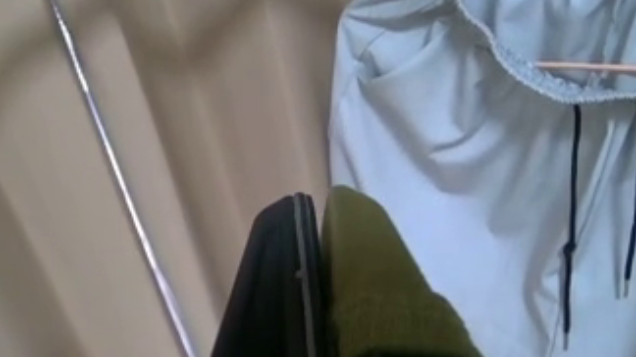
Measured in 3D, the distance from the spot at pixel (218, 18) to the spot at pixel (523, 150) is 30.0 centimetres.
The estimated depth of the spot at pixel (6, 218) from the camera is 65.0 centimetres.
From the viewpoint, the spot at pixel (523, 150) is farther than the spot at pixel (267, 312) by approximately 49.1 centimetres.
